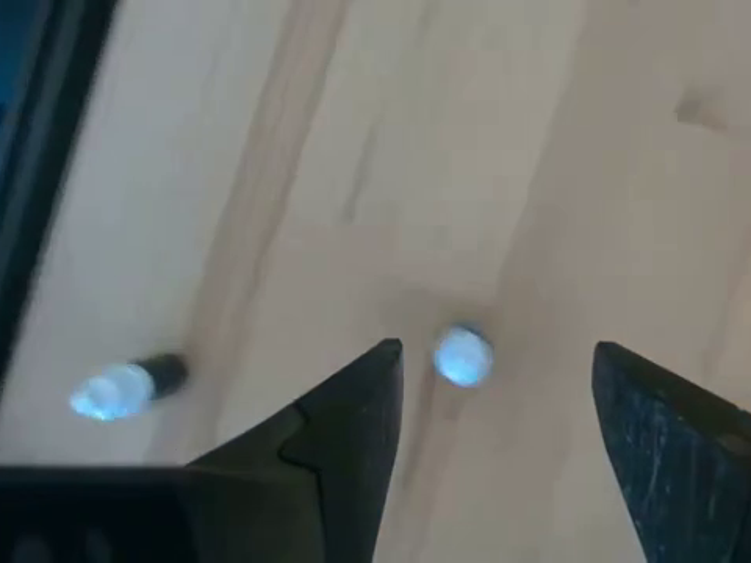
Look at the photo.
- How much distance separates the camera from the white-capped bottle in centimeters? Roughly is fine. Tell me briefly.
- I'd estimate 17 centimetres.
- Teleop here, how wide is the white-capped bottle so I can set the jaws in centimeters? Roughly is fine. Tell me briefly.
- 2 centimetres, roughly.
